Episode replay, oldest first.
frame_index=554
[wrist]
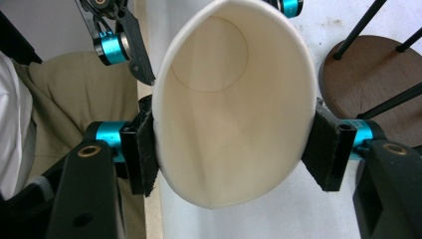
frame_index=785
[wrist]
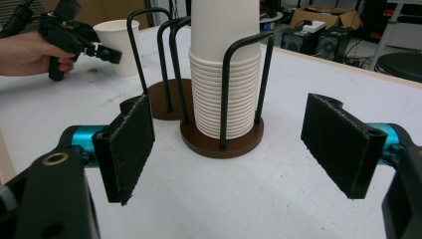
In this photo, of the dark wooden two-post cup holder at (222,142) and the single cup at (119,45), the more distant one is the single cup.
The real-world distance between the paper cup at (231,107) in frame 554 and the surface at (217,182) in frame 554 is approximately 1.8in.
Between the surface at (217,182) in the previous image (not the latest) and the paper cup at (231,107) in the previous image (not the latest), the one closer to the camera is the surface at (217,182) in the previous image (not the latest).
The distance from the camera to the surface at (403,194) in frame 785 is 2.5in.
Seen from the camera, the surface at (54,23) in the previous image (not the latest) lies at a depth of 45.7in.
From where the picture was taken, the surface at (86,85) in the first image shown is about 12.5in away.
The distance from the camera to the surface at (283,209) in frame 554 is 6.8in.
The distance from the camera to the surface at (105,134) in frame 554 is 2.9in.
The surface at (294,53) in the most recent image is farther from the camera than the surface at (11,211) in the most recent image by 17.0in.
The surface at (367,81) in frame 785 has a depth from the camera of 14.7in.
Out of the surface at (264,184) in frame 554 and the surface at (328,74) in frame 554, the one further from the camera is the surface at (328,74) in frame 554.
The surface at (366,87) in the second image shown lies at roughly 14.1in from the camera.
